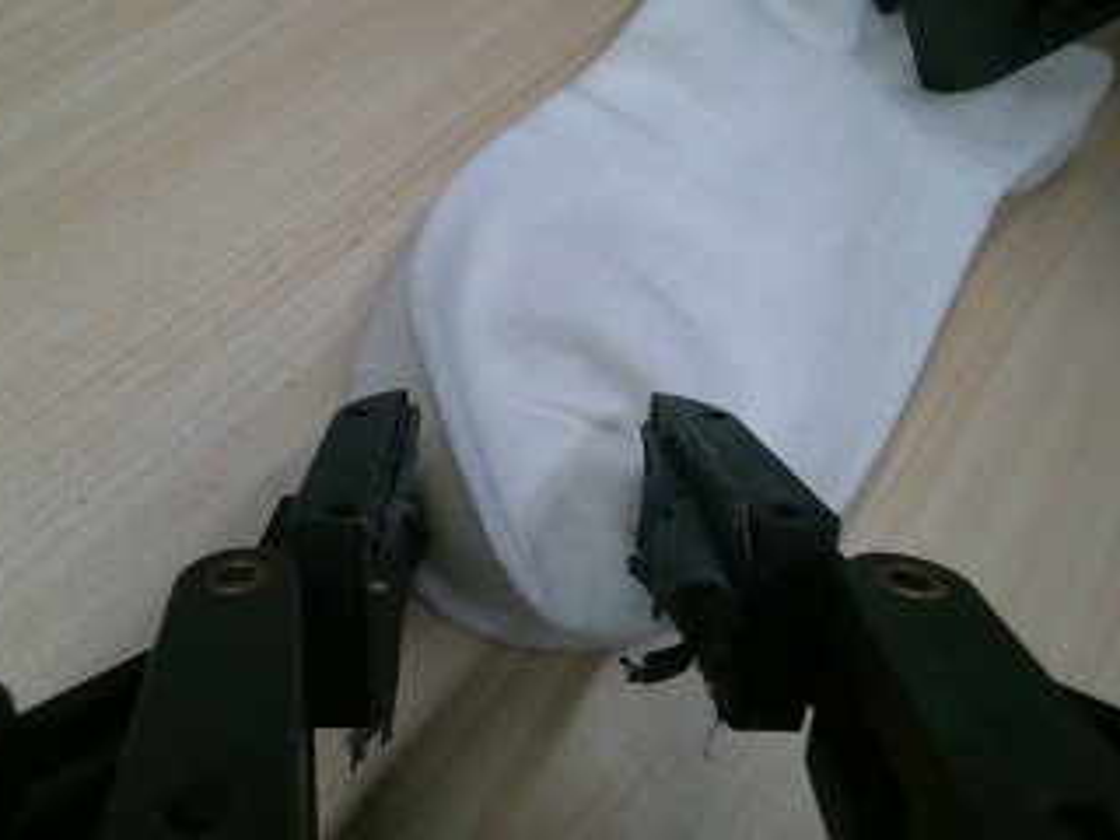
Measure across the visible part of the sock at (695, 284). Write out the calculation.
Actual size ≈ 8.2 cm
Opposite edges: (483, 149), (897, 412)
Apparent size = √((897 − 483)² + (412 − 149)²) = 490 px
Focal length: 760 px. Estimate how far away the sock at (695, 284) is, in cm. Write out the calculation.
Depth = focal length × actual size / apparent size = 760 × 8.2 / 490 = 12.7 cm
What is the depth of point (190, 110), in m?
0.14
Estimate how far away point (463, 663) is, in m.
0.10
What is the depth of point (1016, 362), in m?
0.14
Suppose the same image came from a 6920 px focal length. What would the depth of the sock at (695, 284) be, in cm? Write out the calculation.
Depth = focal length × actual size / apparent size = 6920 × 8.2 / 490 = 115.8 cm
